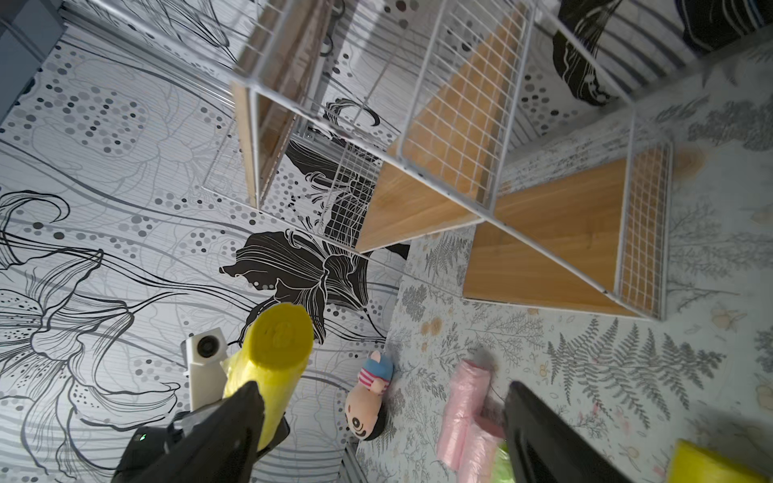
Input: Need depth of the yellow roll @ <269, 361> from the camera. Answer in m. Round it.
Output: 0.17
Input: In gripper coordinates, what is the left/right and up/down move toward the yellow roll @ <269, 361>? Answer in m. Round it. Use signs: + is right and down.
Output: [-0.07, 0.05]
